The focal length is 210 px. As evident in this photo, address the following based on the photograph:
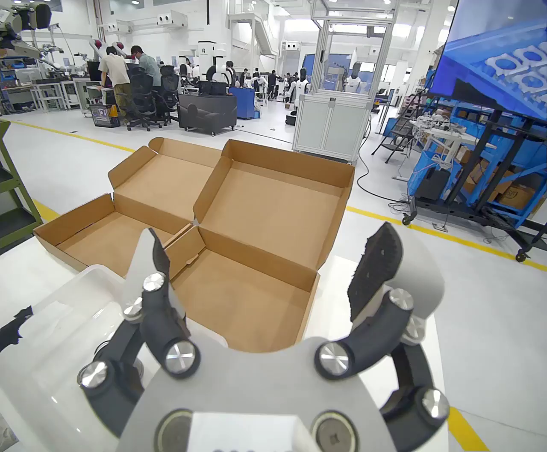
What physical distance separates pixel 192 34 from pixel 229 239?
6.788 m

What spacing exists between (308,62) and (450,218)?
16.113 feet

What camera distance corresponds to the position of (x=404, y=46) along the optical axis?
4441mm

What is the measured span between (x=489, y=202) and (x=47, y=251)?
303.6 cm

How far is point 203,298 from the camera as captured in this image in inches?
16.78

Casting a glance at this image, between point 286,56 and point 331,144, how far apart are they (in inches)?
166.36

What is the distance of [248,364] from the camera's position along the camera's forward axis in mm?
57

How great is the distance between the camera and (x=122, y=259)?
48.7 centimetres

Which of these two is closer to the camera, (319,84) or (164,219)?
(164,219)

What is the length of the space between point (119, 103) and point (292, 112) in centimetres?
334.6

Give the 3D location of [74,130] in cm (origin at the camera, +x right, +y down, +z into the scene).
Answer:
(-300.3, -134.1, 297.3)

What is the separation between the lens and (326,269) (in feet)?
1.690

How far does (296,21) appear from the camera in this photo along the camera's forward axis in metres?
4.994

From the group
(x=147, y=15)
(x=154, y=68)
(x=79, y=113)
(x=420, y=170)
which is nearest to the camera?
(x=420, y=170)

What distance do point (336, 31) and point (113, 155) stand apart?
121.01 inches

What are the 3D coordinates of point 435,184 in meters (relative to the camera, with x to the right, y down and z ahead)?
(1.534, -0.304, 1.795)

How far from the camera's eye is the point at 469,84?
1.380 m

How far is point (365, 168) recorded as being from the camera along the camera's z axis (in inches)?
112.29

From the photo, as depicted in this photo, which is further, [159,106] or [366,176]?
[159,106]

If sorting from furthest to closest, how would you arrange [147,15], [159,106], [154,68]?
[147,15] → [159,106] → [154,68]

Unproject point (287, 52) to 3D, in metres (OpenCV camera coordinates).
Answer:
(0.514, -4.439, 5.318)

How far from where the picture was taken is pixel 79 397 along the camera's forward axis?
0.273m
